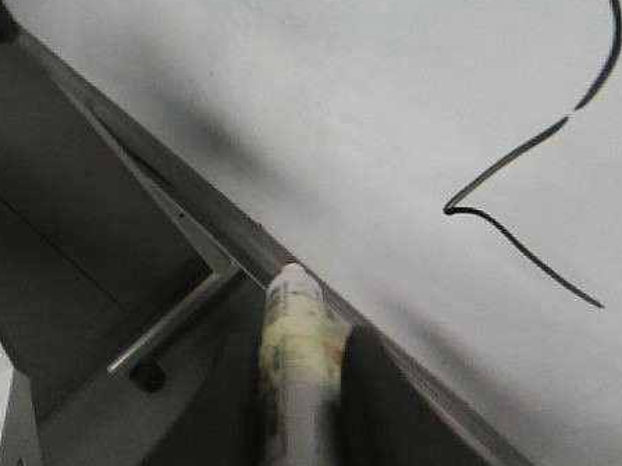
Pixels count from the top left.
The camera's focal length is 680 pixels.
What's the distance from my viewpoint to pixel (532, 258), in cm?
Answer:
23.5 centimeters
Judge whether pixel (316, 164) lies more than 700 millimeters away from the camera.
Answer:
no
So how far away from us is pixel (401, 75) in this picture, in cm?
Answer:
25.7 centimeters
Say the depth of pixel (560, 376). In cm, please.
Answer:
24.6 centimeters
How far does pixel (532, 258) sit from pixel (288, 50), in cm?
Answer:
14.4 centimeters
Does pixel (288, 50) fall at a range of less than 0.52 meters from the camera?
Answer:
yes
